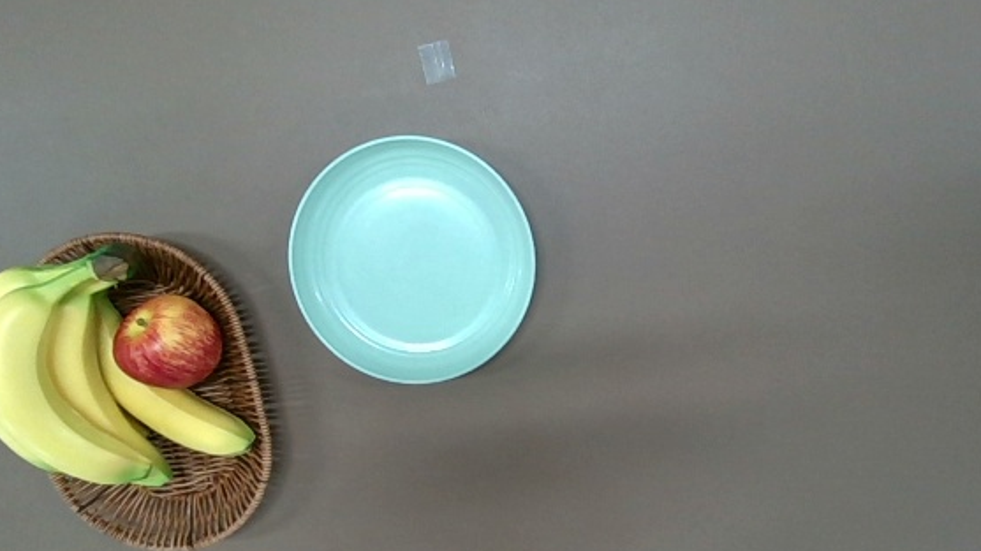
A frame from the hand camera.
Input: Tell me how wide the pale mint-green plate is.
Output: 7.7 inches
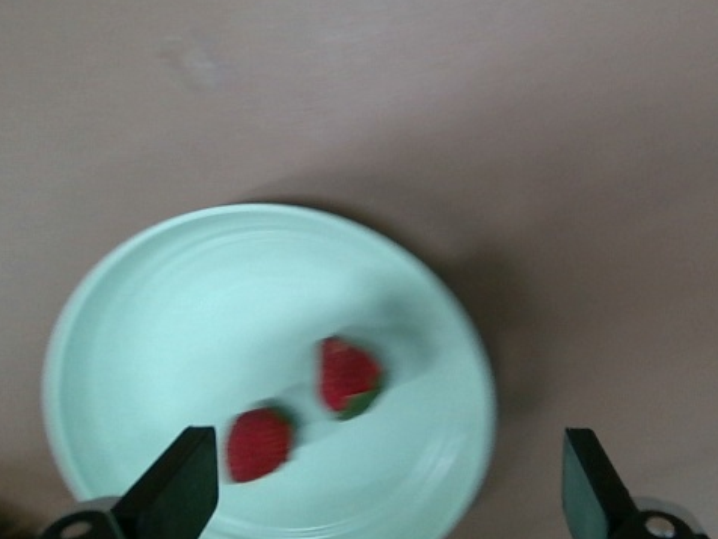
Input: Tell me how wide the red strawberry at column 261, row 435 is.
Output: 1.1 inches
